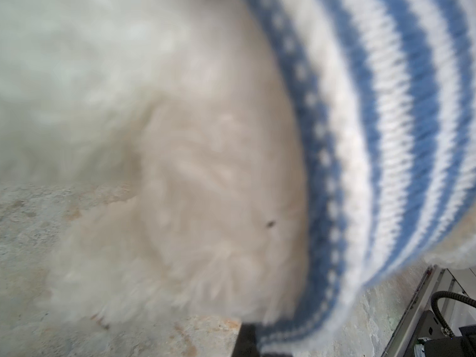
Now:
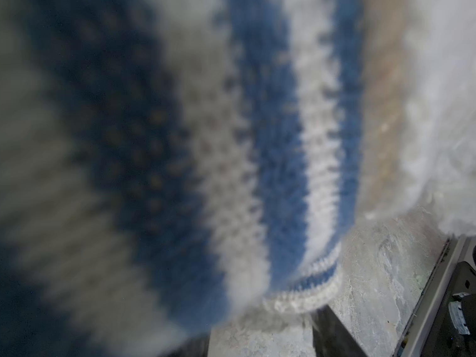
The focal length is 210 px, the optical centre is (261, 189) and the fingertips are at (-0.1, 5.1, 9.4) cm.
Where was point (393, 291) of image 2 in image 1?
[369, 329]
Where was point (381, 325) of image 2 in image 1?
out of view
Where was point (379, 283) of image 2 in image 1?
[358, 321]
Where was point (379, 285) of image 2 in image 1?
[358, 322]
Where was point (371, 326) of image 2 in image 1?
out of view
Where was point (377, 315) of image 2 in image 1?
[355, 348]
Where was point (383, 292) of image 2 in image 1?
[361, 328]
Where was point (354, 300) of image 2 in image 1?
[337, 332]
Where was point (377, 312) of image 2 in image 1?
[355, 346]
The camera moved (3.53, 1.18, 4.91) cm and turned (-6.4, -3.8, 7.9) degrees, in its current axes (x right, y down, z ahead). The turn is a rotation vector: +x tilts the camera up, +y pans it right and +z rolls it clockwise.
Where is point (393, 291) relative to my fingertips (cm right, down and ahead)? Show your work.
In image 1: (369, 329)
Lens distortion: small
With the camera's turn undone = (369, 329) rotated by (6.4, 3.8, -7.9) degrees = (396, 286)
Parallax in y = 286 - 291 = -5 px, too small to triangulate
Depth by eye ~ 26.0 cm
Right of the camera ~ 16.4 cm
Down from the camera ~ 11.8 cm
From the fingertips = (right, down, depth) - fingertips = (16.4, 11.8, 26.0) - (-0.1, 5.1, 9.4) = (16.5, 6.7, 16.6) cm
Between the fingers? no
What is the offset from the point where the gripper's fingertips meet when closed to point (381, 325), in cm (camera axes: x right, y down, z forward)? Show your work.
In image 1: out of view, so can't triangulate
Depth by eye ~ 22.9 cm
Right of the camera ~ 13.2 cm
Down from the camera ~ 13.8 cm
From the fingertips = (right, down, depth) - fingertips = (13.2, 13.8, 22.9) - (-0.1, 5.1, 9.4) = (13.3, 8.7, 13.5) cm
Between the fingers? no
